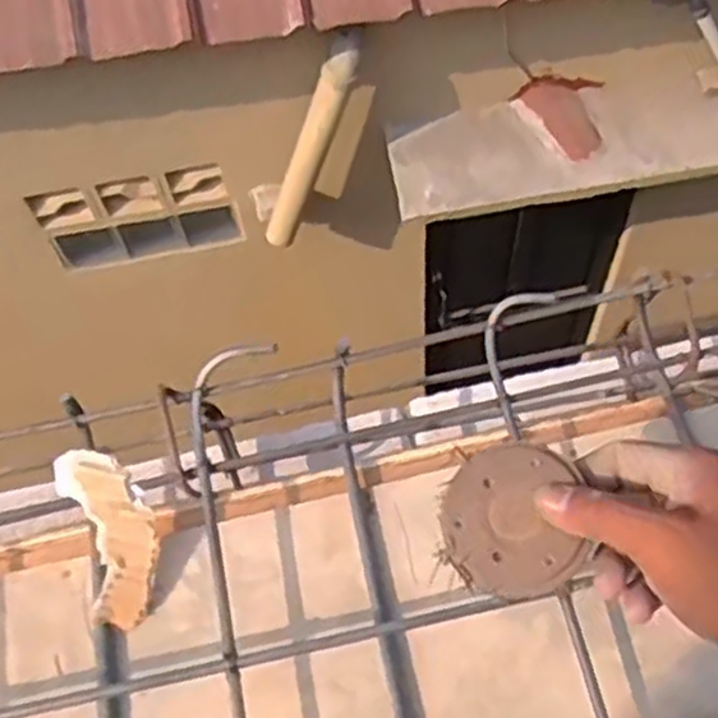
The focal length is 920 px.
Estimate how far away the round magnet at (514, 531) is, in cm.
41.5
